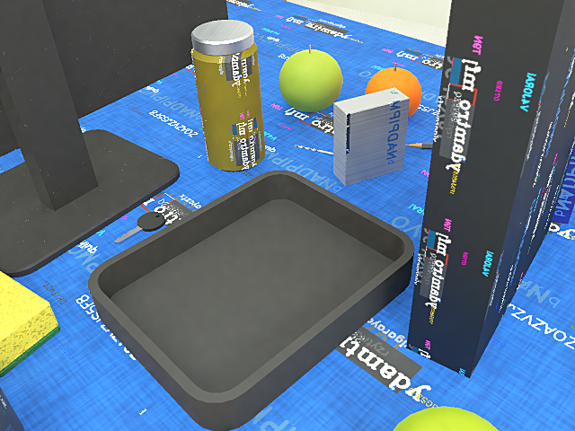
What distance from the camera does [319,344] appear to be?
43.2cm

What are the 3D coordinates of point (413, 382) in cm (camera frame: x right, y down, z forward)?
(9.3, 12.3, 42.8)

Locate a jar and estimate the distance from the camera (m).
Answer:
[229,93], 0.589 m

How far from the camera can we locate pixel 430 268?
390mm

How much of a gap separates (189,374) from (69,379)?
9.3 cm

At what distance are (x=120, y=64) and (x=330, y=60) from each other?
0.252 m

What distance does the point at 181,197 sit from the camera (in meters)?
0.623

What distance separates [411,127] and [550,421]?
40.4cm

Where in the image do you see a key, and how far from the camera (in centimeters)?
(145,225), 58.1 centimeters

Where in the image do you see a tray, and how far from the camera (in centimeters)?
[250,293], 50.2 centimeters

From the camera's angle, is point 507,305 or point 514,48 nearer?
point 514,48

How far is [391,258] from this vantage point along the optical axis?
1.724 feet

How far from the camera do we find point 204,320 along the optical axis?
48.0 centimetres

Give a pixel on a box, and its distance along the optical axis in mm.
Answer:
[369, 136], 597 mm

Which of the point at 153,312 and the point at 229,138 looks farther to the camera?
the point at 229,138

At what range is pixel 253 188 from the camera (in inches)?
22.77

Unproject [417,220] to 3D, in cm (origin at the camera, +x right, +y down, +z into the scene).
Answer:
(12.9, 0.5, 57.4)

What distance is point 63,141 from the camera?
573 millimetres

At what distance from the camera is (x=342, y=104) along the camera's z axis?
1.919 feet

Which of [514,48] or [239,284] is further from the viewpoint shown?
[239,284]

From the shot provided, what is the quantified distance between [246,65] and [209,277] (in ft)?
0.710
